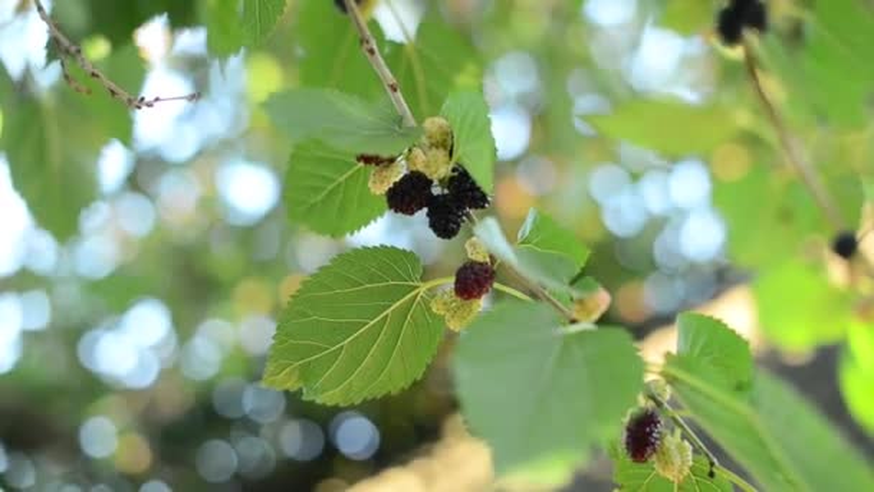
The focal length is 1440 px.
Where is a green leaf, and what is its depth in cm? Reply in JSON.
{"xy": [542, 383], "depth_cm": 38.4}
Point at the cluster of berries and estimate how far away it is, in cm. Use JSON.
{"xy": [429, 181], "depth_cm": 47.0}
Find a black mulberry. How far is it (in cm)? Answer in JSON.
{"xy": [643, 435], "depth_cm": 45.0}
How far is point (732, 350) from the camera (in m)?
0.47
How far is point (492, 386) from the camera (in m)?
0.38
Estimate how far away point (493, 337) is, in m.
0.40
